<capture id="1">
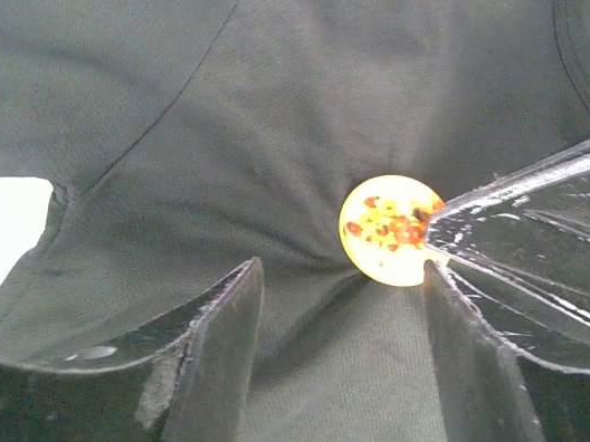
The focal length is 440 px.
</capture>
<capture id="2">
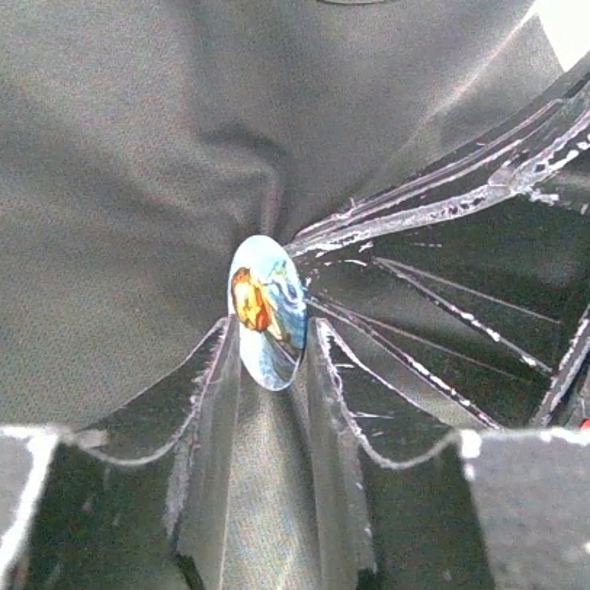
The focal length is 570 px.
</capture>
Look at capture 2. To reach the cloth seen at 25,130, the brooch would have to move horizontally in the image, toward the left.
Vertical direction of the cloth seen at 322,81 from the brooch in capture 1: up
